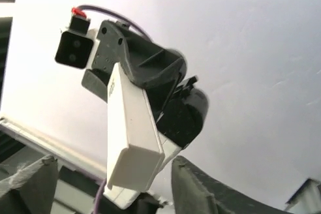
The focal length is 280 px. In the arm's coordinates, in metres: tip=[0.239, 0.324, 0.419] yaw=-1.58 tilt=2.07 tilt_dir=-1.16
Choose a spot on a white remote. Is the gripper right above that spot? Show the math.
White remote: pixel (131, 136)
Where the gripper would land: (115, 164)
Offset right in the picture: about 0.018 m
Offset up in the picture: about 0.000 m
Picture right, in the arm's axes = (cos(yaw), sin(yaw)) = (cos(-1.58), sin(-1.58)) = (-0.009, -1.000)
Picture up, in the arm's axes = (-sin(yaw), cos(yaw)) = (1.000, -0.009)
Move = offset right * picture right + offset up * picture up = 0.018 * (-0.009, -1.000) + 0.000 * (1.000, -0.009) = (0.000, -0.018) m
Goal = tip + move = (0.239, 0.324) + (0.000, -0.018) = (0.239, 0.306) m
Distance to move = sqrt(0.000^2 + (-0.018)^2) = 0.018 m
Lined up (within 0.02 m)? 0.018 < 0.02, so yes
